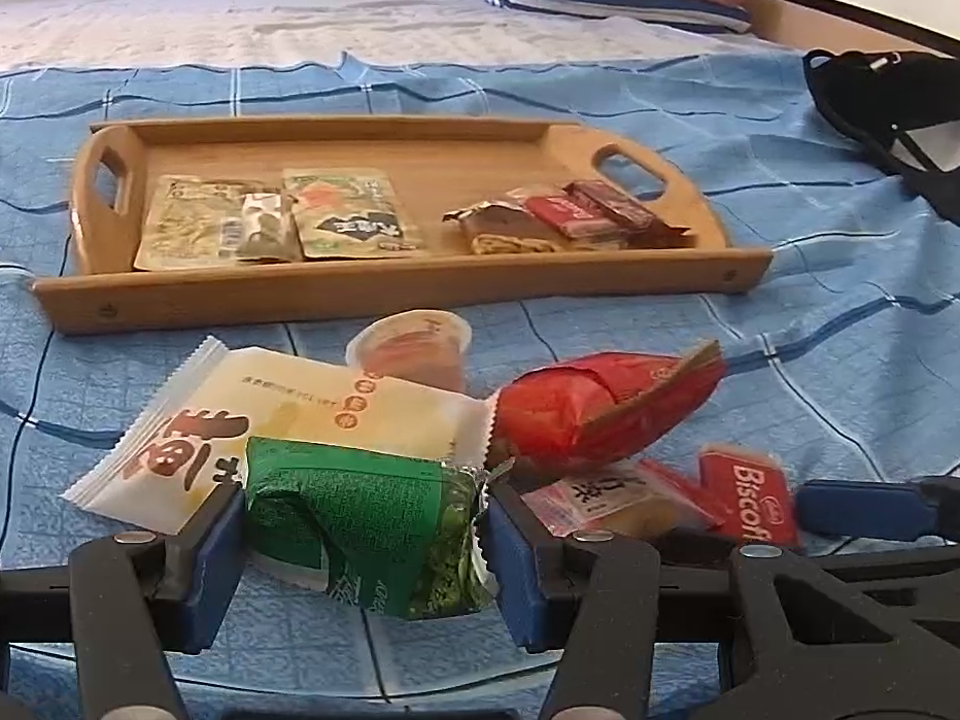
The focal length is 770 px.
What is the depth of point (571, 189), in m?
0.473
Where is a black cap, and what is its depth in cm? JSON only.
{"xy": [873, 97], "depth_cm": 67.5}
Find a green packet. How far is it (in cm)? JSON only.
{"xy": [370, 529], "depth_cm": 13.7}
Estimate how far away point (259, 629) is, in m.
0.192
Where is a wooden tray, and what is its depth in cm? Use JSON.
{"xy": [438, 162], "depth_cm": 52.6}
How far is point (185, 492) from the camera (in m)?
0.210
